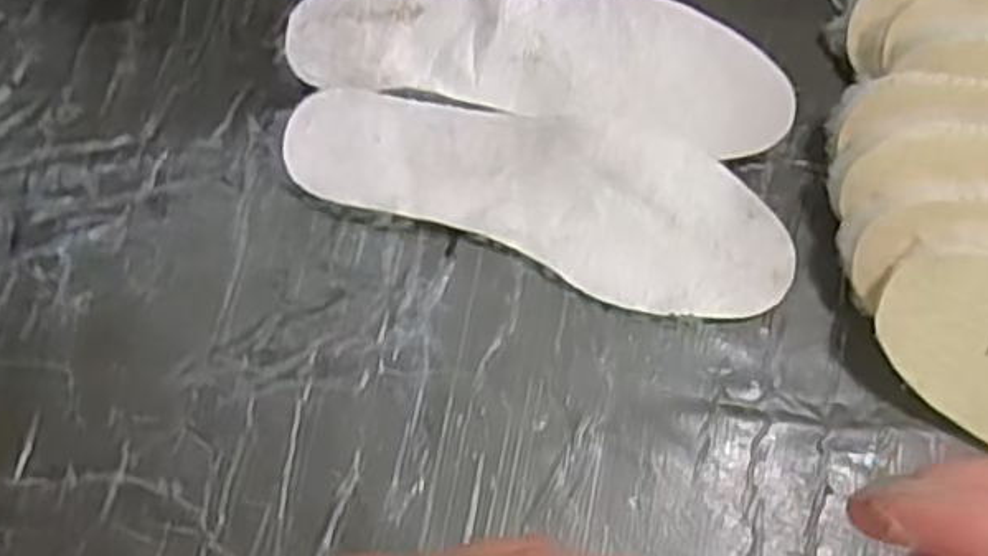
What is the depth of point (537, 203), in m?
0.530
